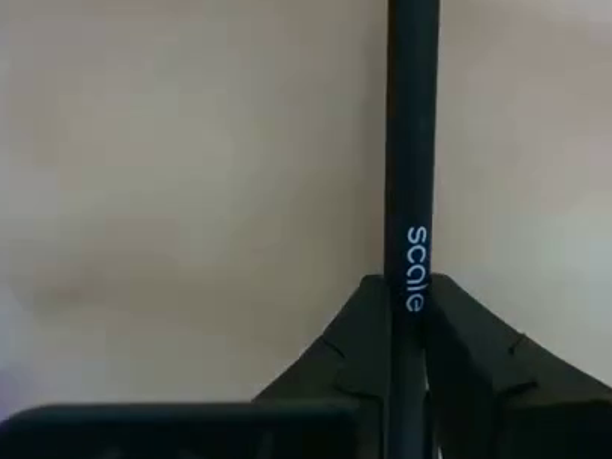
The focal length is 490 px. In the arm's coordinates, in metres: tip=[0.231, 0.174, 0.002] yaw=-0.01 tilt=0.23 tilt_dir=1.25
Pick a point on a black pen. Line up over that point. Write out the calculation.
Black pen: pixel (413, 130)
Going straight down, the gripper lands at: (407, 287)
Offset right in the image ≈ -0.002 m
Offset up in the image ≈ 0.038 m
Image right, in the arm's axes = (cos(yaw), sin(yaw)) = (cos(-0.01), sin(-0.01)) = (1.000, -0.010)
Image up, in the arm's axes = (-sin(yaw), cos(yaw)) = (0.010, 1.000)
Move = offset right × image right + offset up × image up = -0.002 × (1.000, -0.010) + 0.038 × (0.010, 1.000) = (-0.002, 0.038) m
Target = tip + move = (0.231, 0.174) + (-0.002, 0.038) = (0.229, 0.212) m
Length of the move = √((-0.002)² + 0.038²) = 0.038 m
Lined up to begin with (within 0.02 m)? 0.038 ≥ 0.02, so no
